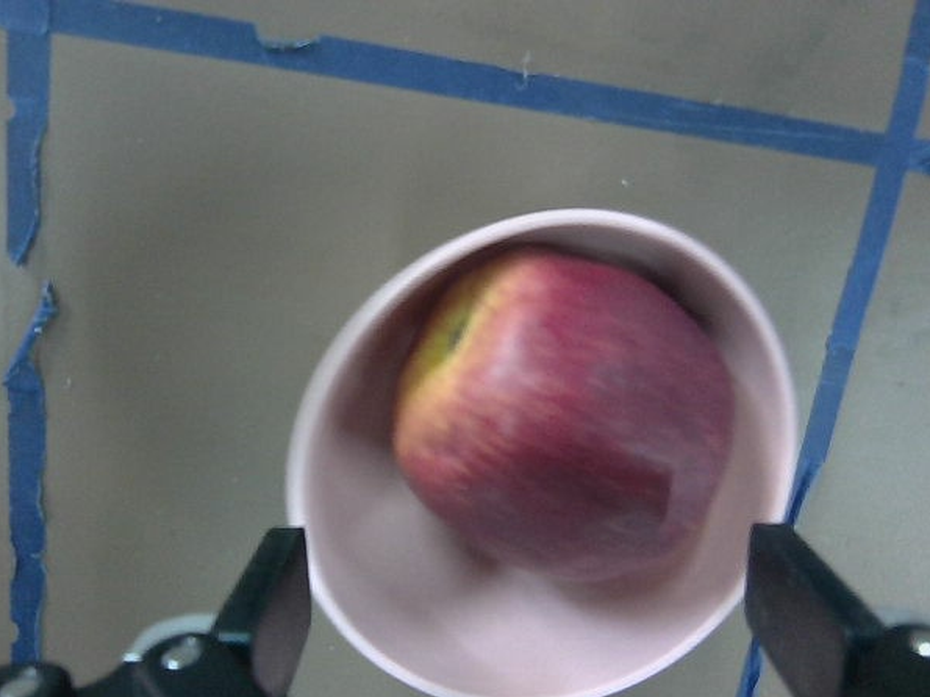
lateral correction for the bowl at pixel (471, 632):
left
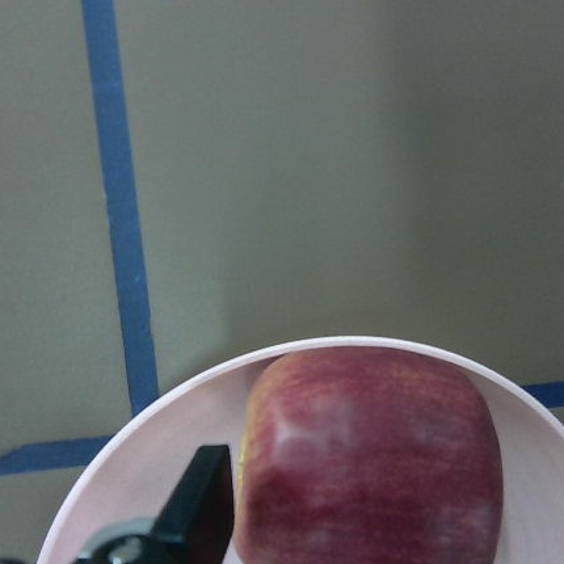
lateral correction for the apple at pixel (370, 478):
left
